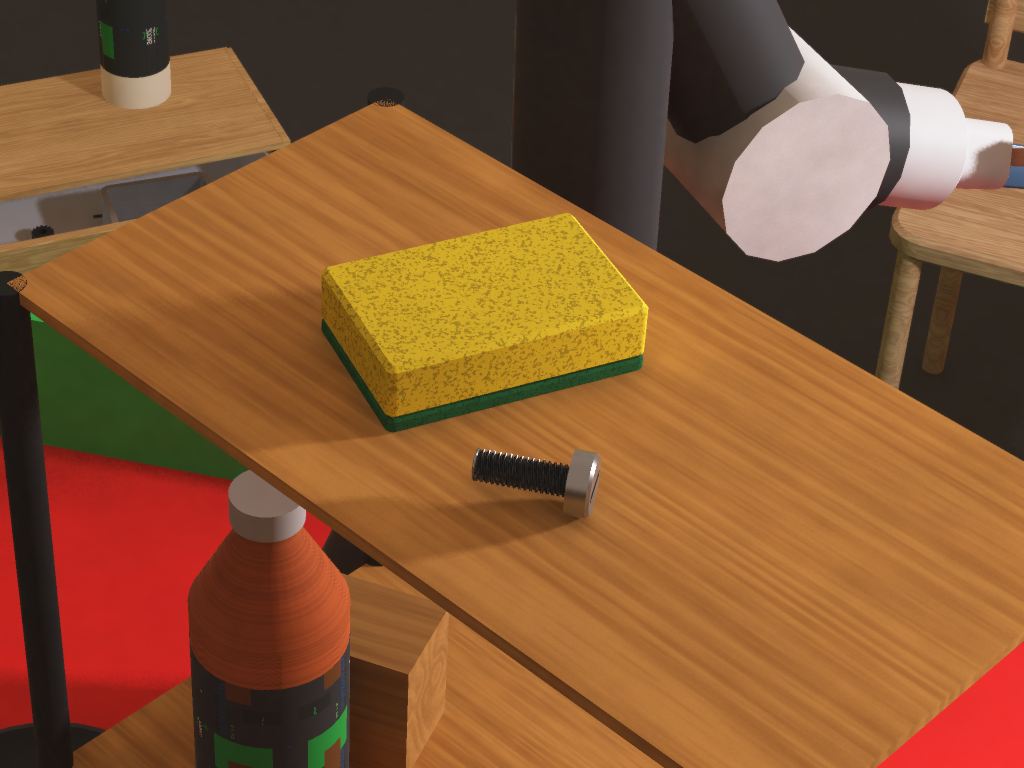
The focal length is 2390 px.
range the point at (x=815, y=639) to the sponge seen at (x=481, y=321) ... 0.169 m
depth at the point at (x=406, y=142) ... 0.991 m
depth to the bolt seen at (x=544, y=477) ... 0.809 m
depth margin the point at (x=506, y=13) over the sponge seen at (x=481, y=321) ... 2.938 m
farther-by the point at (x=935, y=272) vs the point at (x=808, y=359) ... 2.401 m
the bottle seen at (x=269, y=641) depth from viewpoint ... 0.940 m
